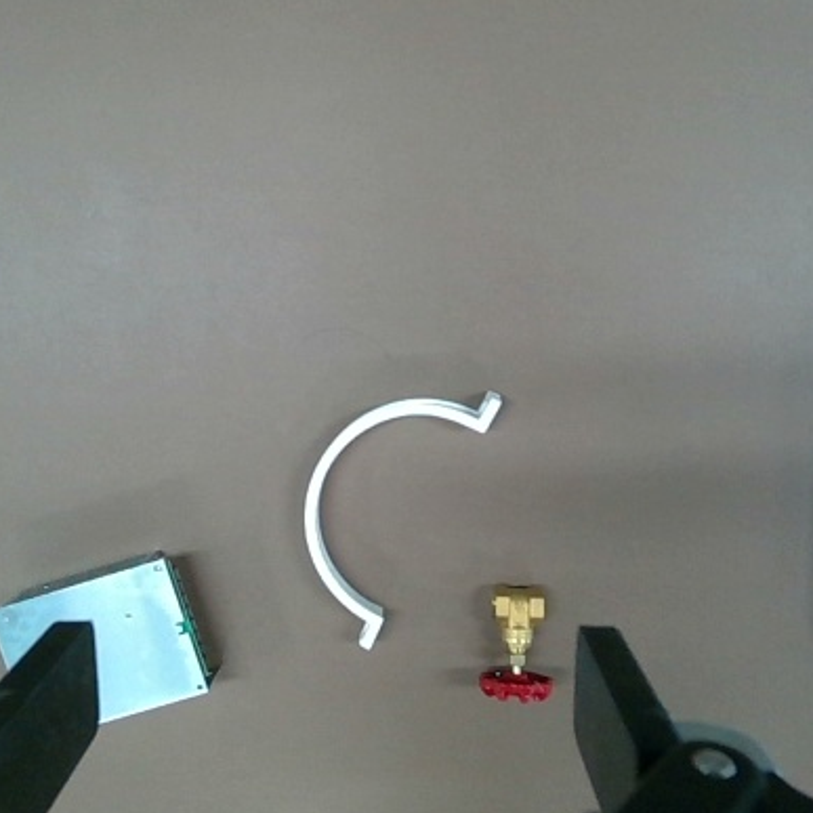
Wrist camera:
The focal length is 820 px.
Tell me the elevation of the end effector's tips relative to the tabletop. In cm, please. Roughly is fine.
About 42 centimeters.
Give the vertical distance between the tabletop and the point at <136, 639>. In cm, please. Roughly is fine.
About 4 centimeters.
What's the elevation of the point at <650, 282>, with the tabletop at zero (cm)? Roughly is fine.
About 0 centimeters.
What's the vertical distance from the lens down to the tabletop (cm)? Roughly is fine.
About 58 centimeters.
